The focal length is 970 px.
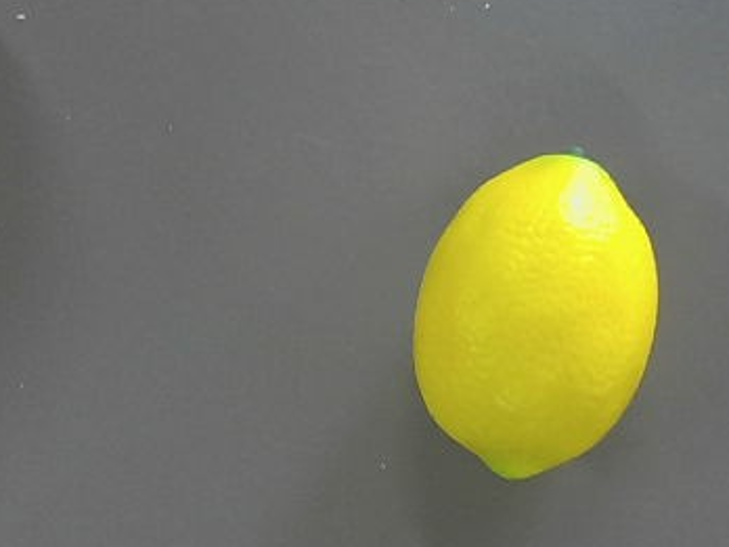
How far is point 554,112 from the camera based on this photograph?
0.31m

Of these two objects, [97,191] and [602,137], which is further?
[97,191]

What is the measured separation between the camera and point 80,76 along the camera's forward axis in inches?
13.41

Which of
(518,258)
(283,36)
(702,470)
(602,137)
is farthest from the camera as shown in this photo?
(283,36)

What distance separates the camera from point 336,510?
305 mm

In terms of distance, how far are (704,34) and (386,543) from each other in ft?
0.63

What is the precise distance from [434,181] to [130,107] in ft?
0.34

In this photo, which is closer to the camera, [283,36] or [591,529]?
[591,529]

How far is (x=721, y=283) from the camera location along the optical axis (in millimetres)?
297

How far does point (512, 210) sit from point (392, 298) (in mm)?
69

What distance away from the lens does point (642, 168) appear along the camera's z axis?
0.31 metres

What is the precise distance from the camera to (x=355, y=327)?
31.3 cm

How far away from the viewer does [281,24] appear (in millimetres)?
333

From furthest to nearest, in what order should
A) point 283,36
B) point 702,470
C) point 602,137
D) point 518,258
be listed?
point 283,36 > point 602,137 > point 702,470 > point 518,258

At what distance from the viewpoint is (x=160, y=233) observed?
328 mm

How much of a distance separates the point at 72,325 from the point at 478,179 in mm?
140

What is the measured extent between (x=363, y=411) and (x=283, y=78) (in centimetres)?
11.4

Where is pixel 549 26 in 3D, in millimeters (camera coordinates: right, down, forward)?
(61, -82, 318)

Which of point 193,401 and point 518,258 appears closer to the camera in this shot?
point 518,258

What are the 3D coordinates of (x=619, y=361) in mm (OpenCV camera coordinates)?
(66, 23, 248)

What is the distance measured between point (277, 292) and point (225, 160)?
0.05 m

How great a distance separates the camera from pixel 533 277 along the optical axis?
246 millimetres

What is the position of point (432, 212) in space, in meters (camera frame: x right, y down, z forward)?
(0.022, -0.020, 0.315)
